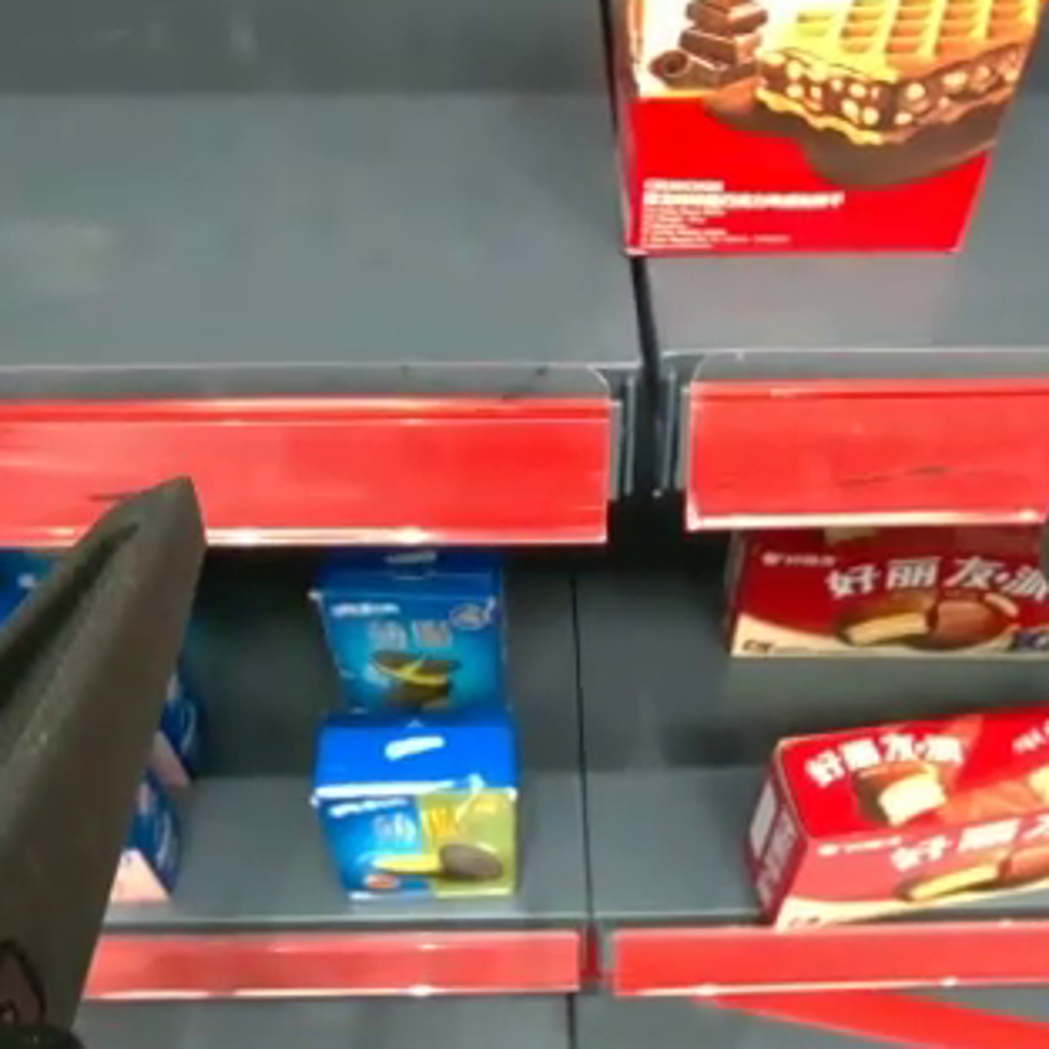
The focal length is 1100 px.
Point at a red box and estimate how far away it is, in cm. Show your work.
Pixel: (819, 68)
Opposite edges: (621, 102), (1010, 102)
Size in pixels = 1010 - 621 = 389 px
Actual size ≈ 10.1 cm
Depth = focal length * actual size / size in pixels = 1100 * 10.1 / 389 = 28.6 cm
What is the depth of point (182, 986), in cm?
65.0
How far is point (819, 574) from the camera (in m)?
0.691
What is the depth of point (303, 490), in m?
0.299
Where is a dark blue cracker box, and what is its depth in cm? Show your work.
Pixel: (417, 772)
Opposite edges: (313, 804), (514, 804)
Size in pixels = 514 - 313 = 201 px
Actual size ≈ 10.2 cm
Depth = focal length * actual size / size in pixels = 1100 * 10.2 / 201 = 55.8 cm
